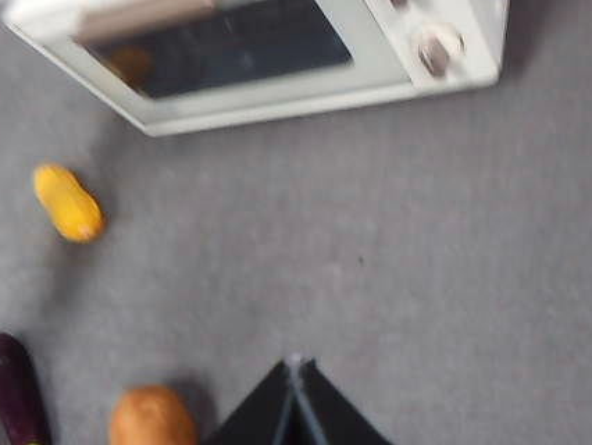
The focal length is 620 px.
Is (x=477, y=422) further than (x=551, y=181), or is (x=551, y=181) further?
(x=551, y=181)

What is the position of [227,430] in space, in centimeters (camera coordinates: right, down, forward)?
(-1.1, 3.2, 9.6)

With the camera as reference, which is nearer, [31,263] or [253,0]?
[253,0]

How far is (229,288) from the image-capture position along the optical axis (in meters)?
0.549

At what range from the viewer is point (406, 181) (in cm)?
50.6

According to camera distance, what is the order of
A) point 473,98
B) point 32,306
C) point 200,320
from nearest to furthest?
1. point 473,98
2. point 200,320
3. point 32,306

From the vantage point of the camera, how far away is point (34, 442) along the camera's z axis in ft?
1.822

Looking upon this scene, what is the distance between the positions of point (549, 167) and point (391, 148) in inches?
5.12

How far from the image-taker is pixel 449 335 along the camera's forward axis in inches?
17.03

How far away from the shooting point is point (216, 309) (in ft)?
1.794

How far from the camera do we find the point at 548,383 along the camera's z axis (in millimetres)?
387

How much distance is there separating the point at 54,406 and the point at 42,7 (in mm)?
356

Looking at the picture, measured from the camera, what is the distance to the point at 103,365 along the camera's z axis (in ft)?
1.918

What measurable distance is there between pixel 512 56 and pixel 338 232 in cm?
19.7

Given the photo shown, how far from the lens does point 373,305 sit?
472mm

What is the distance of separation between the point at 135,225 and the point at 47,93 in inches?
12.39

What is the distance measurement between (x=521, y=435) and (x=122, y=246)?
0.424m

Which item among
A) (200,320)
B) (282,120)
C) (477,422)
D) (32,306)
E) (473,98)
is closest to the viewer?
(477,422)

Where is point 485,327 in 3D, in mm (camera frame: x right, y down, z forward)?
(129, 71, 423)

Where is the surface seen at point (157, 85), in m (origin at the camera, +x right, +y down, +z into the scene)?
(-0.128, -0.126, 0.588)

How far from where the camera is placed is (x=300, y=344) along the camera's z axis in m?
0.489

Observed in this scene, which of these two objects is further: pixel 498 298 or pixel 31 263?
pixel 31 263
